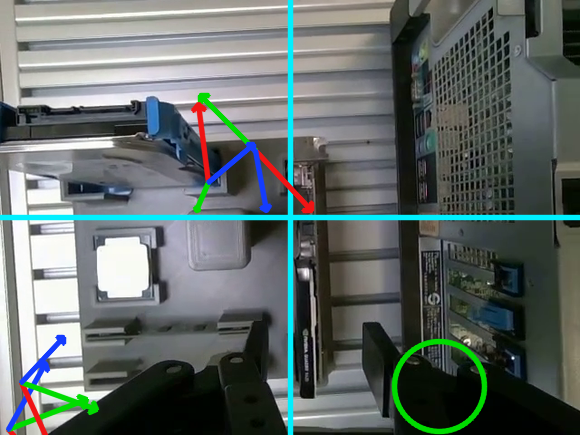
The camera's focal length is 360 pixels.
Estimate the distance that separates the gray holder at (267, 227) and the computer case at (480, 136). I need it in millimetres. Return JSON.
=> {"result_mm": 173}
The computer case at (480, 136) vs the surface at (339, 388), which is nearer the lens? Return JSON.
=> {"result": "computer case at (480, 136)"}
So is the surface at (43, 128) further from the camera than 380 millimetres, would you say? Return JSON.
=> {"result": false}
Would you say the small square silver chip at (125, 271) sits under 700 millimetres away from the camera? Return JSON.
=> {"result": true}
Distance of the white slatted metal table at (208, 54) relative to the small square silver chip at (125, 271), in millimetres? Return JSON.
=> {"result_mm": 199}
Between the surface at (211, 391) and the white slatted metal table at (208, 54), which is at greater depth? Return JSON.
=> {"result": "white slatted metal table at (208, 54)"}
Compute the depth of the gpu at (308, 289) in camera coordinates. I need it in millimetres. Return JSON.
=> {"result_mm": 233}
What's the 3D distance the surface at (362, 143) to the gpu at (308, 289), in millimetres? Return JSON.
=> {"result_mm": 147}
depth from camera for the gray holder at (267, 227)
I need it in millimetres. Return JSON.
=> {"result_mm": 306}
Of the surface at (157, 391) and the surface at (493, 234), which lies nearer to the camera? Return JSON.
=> {"result": "surface at (157, 391)"}
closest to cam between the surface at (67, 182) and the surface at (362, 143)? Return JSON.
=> {"result": "surface at (67, 182)"}
